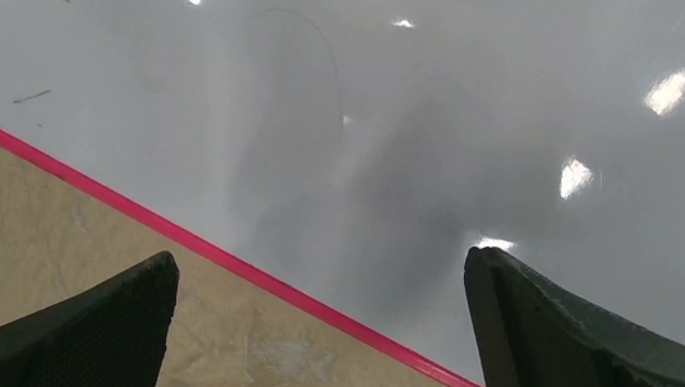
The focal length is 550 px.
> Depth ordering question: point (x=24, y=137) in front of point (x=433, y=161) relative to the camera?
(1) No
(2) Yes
1
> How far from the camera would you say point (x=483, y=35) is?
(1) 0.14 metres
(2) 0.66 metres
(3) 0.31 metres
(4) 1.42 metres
1
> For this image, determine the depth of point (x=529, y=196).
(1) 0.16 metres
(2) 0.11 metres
1
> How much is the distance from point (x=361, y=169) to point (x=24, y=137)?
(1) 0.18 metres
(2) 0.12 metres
2
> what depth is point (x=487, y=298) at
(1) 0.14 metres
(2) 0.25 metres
1
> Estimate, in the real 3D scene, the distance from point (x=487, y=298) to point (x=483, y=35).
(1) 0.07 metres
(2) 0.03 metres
1
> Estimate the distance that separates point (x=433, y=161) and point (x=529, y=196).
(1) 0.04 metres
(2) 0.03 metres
2
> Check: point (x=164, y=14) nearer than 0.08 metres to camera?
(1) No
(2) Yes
1
